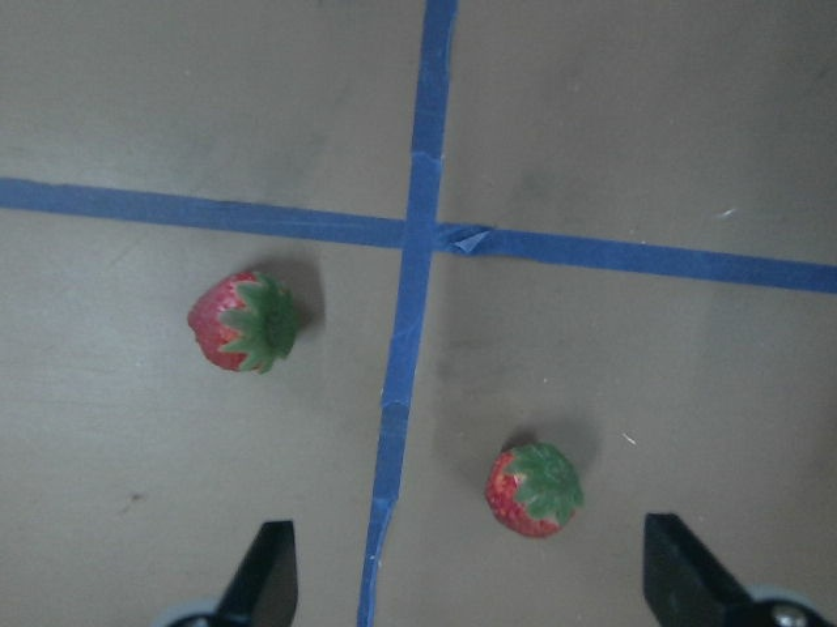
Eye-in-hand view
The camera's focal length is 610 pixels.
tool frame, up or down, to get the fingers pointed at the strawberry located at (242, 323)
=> The gripper should go up.
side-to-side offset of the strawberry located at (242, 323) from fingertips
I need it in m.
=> Something like 0.065 meters left.
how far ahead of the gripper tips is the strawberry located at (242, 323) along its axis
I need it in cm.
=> Around 2.6 centimeters to go.
